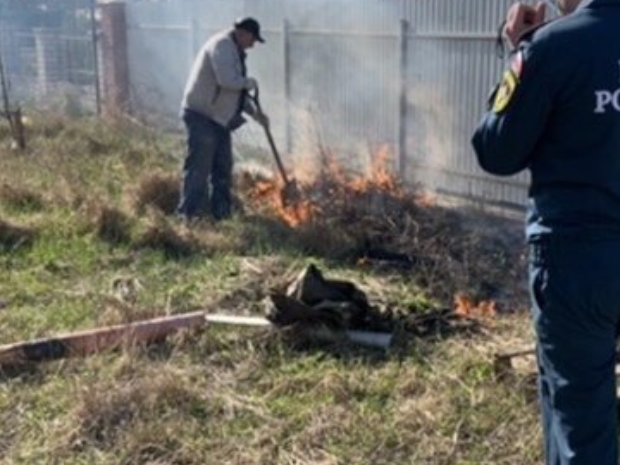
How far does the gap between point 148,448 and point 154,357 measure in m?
1.10

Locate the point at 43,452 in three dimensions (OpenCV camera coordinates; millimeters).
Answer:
(-1147, 955, 3816)

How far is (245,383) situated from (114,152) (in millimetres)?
7405

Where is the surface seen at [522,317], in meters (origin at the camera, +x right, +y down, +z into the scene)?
(1.33, 0.53, 5.24)

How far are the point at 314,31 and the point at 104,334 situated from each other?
6.92 m

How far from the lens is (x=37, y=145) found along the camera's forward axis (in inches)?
458

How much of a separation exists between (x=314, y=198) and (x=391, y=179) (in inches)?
32.8

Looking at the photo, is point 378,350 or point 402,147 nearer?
point 378,350

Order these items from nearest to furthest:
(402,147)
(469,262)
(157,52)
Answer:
(469,262) → (402,147) → (157,52)

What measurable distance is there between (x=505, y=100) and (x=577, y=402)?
35.7 inches

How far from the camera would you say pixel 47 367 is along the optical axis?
187 inches

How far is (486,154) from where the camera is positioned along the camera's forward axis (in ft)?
8.33

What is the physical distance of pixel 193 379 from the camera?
14.8 ft

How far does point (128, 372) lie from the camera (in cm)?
455

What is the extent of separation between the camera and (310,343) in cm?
489

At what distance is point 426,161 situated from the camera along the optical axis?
30.8 feet

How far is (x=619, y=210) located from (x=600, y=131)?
234 mm

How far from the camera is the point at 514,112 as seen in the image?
94.9 inches

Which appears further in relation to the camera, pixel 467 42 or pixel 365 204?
pixel 467 42

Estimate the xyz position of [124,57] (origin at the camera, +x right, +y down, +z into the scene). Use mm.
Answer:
(-3391, -3226, 16303)

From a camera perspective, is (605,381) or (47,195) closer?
(605,381)

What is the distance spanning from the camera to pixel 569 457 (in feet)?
8.17

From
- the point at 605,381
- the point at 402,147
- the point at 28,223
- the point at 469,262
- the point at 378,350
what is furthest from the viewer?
the point at 402,147
